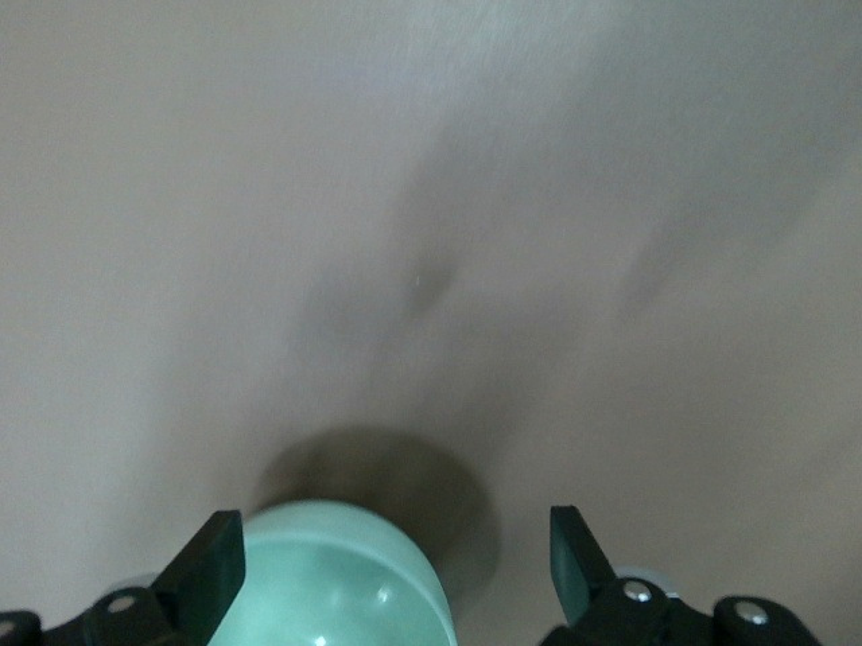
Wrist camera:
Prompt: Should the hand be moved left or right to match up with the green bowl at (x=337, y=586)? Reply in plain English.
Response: Measured against the claw, the green bowl at (x=337, y=586) lies left.

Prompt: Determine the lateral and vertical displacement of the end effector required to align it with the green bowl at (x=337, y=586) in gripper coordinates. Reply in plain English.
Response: The in-plane displacement from the gripper axis to the green bowl at (x=337, y=586) amounts to 3.4 cm left and 7.2 cm down.

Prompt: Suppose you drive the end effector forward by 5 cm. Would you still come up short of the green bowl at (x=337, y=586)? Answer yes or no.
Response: yes

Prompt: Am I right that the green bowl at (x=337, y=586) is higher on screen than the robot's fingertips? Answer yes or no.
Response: No.

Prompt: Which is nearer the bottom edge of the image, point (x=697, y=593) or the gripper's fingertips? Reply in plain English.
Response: Point (x=697, y=593) is nearer the bottom of the image than the gripper's fingertips.

